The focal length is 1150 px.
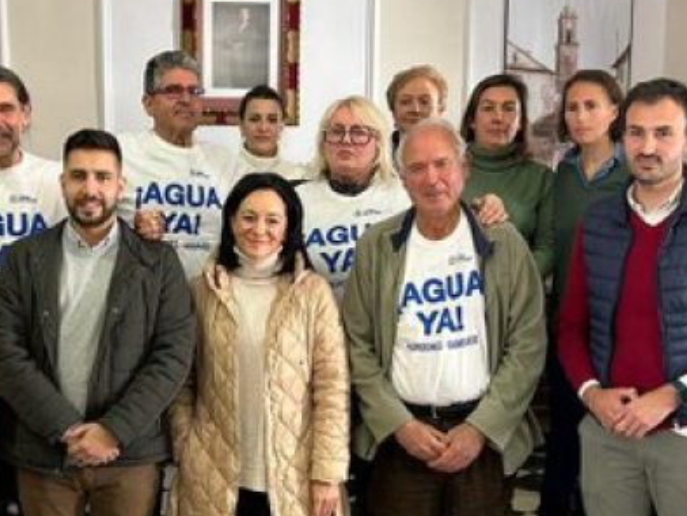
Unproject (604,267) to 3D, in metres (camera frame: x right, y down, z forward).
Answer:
(0.60, 0.03, 2.73)

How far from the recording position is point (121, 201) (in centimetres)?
319

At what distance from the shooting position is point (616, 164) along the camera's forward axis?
3.14 m

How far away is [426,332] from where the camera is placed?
2.74m

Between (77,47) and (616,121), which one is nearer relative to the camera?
(616,121)

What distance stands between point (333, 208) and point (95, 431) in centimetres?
93

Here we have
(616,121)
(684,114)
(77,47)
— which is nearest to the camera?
(684,114)

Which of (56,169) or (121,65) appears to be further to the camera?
(121,65)

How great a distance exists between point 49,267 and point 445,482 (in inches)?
42.1

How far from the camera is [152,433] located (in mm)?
2632

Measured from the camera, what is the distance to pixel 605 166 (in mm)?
3136

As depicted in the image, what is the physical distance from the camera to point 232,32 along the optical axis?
21.5 feet

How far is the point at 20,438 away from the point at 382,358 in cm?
88

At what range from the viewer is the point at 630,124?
8.61 ft

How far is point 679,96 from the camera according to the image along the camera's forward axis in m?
2.61

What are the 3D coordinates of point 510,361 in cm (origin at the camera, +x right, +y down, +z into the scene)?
(40, 25, 277)

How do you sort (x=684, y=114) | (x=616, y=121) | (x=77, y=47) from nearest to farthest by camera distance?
(x=684, y=114) < (x=616, y=121) < (x=77, y=47)

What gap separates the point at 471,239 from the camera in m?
2.78

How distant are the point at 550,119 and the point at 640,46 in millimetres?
693

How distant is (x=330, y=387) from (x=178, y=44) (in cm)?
425

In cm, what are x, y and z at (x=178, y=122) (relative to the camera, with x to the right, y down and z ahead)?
(-47, -38, 327)

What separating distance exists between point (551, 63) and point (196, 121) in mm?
3892

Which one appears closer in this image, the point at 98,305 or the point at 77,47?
the point at 98,305
